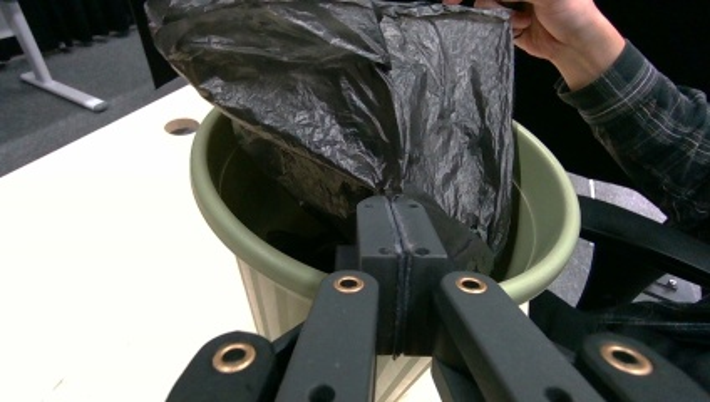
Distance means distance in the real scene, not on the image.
[INFO] distance from pixel x=136, y=34 to pixel x=573, y=287: 2.829 m
[INFO] closer to viewer pixel x=230, y=101 vs pixel x=573, y=287: pixel x=230, y=101
[INFO] pixel x=141, y=17 depth from viewpoint: 1.376 m
[INFO] proximity winner pixel x=178, y=309 vs pixel x=290, y=278: pixel x=290, y=278
